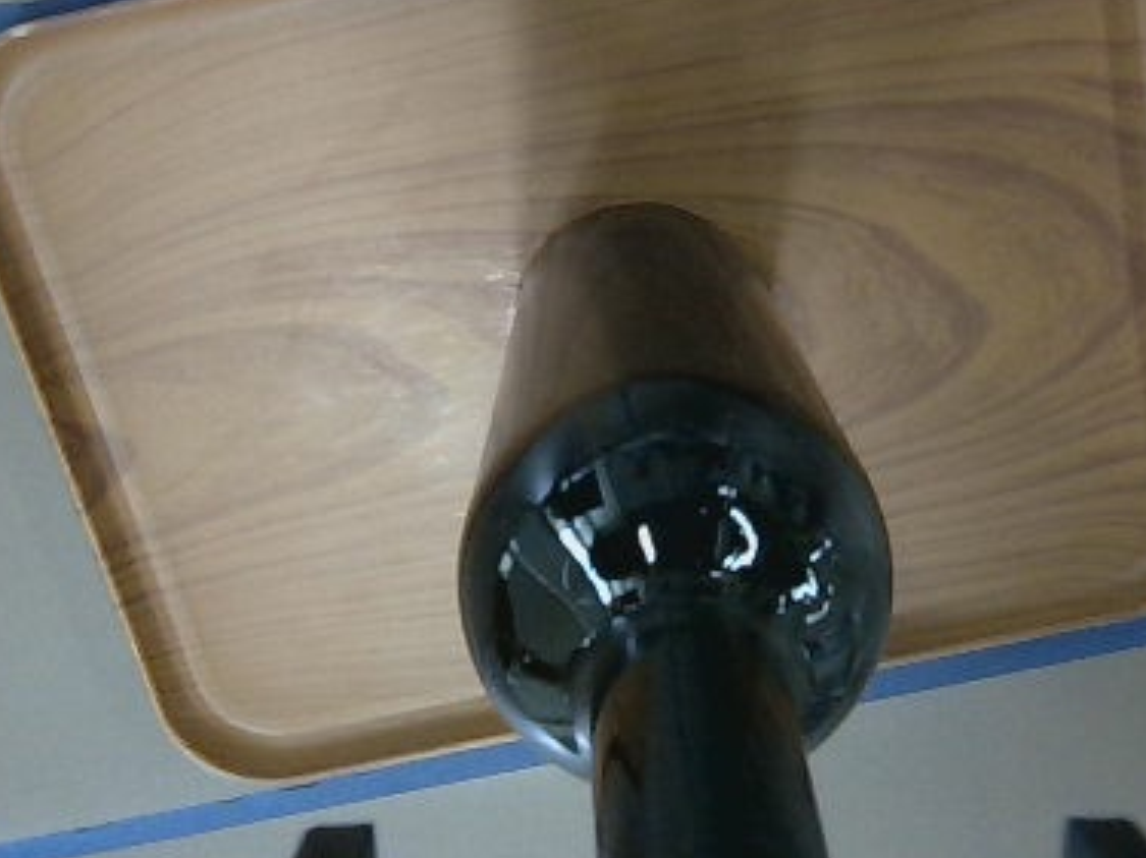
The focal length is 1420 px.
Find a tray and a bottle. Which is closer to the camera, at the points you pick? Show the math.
Tray: at (896, 50), depth ≈ 35.7 cm
Bottle: at (673, 545), depth ≈ 21.0 cm
Compare the depths: 21.0 < 35.7
Closer: bottle
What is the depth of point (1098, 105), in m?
0.363
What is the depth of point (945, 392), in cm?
38.9
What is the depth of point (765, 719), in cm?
18.1
